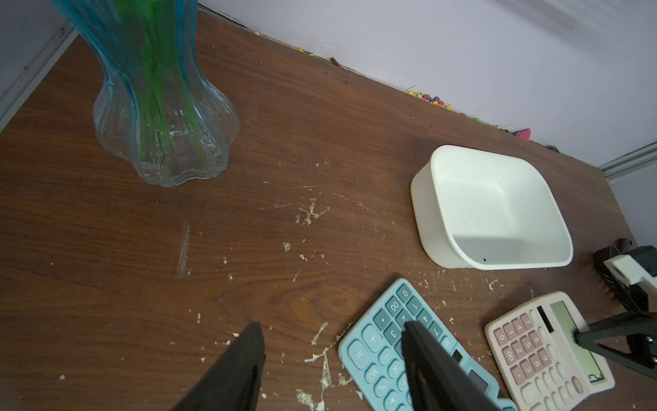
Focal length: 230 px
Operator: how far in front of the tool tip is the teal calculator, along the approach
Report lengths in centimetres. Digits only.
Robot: 8.9
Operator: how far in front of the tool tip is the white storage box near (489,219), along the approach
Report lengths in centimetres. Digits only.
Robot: 26.9
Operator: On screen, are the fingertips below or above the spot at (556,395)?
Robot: above
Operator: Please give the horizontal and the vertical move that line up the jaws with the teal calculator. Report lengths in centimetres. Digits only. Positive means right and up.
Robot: 4.2, -14.5
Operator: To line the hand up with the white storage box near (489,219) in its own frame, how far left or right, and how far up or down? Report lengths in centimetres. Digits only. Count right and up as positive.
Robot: 26.5, -10.8
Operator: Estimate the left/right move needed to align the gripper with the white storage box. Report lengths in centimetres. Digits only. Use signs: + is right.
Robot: 26.5
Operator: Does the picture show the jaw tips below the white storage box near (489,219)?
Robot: yes
